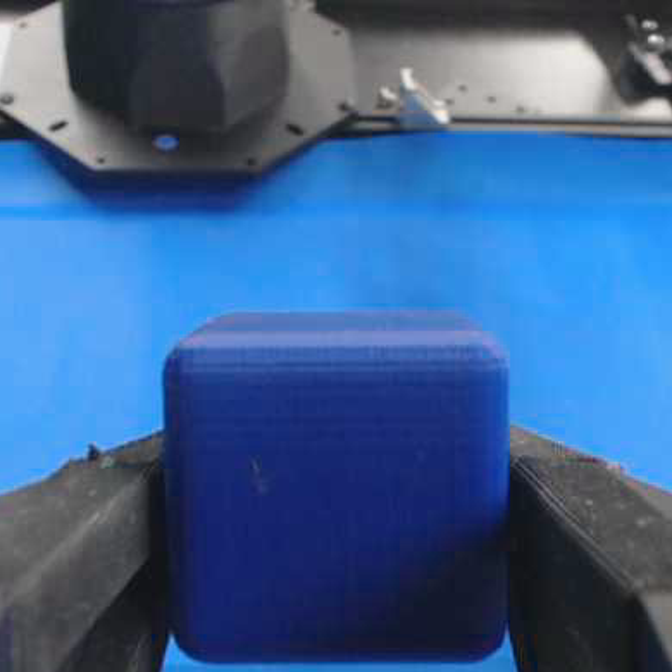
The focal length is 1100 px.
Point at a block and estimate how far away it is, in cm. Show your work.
Pixel: (338, 440)
Opposite edges: (166, 486), (507, 486)
Size in pixels = 507 - 166 = 341 px
Real size ≈ 4.2 cm
Depth = focal length * real size / size in pixels = 1100 * 4.2 / 341 = 13.5 cm
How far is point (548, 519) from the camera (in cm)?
12.3
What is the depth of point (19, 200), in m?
0.58
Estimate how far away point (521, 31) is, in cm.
72.4
